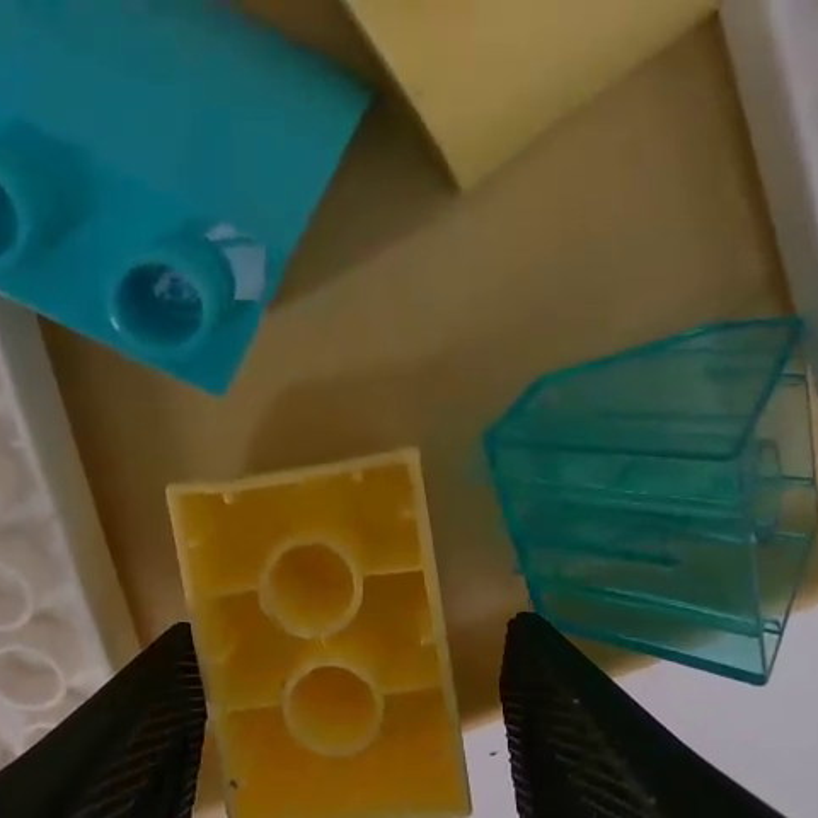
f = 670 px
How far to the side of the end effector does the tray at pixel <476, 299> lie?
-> right: 1.6 cm
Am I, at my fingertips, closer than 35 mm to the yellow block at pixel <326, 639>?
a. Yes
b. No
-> a
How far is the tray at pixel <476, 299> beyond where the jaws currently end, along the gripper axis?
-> 1.6 cm
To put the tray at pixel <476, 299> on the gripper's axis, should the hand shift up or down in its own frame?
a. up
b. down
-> a
